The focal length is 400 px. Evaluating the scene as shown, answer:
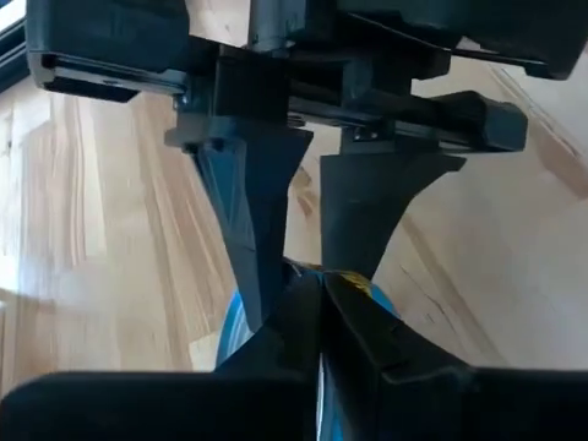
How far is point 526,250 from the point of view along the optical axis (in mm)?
180

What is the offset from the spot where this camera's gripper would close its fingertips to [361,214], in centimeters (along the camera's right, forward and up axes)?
(1.8, 4.3, 2.2)

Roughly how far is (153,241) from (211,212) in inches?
1.69

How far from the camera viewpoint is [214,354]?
20.6 centimetres

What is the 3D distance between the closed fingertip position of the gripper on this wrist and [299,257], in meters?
0.105

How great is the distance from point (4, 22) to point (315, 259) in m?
0.483

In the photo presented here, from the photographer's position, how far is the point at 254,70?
0.355ft

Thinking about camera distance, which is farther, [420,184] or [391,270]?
[391,270]

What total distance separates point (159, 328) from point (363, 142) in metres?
0.154

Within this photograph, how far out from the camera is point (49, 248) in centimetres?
28.3

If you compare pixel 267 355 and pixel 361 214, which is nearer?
pixel 267 355

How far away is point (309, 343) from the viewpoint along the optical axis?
0.067m

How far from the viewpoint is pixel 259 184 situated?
11.7cm

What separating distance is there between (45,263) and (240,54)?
247mm

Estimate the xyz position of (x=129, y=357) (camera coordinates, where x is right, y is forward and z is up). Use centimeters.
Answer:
(-9.4, 22.2, -7.8)

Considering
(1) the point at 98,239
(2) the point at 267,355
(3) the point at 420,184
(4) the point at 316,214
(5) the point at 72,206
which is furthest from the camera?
(5) the point at 72,206

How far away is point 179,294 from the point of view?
0.229 meters

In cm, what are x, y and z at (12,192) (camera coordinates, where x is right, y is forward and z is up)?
(-23.7, 32.7, 2.3)

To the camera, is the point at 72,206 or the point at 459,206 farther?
the point at 72,206

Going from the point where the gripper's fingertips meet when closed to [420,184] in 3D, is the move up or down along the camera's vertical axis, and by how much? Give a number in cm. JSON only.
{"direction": "up", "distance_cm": 3.3}

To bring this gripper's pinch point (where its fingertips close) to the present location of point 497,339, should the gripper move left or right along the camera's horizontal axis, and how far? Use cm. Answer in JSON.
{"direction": "right", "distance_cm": 7.8}

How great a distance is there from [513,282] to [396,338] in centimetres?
13.3

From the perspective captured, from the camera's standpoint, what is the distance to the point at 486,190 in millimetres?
198

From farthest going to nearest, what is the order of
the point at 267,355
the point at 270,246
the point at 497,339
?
1. the point at 497,339
2. the point at 270,246
3. the point at 267,355

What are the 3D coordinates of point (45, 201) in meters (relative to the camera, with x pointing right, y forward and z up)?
(-0.195, 0.307, 0.015)

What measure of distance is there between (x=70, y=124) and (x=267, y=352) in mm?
354

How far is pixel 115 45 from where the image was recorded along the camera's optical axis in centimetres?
8.7
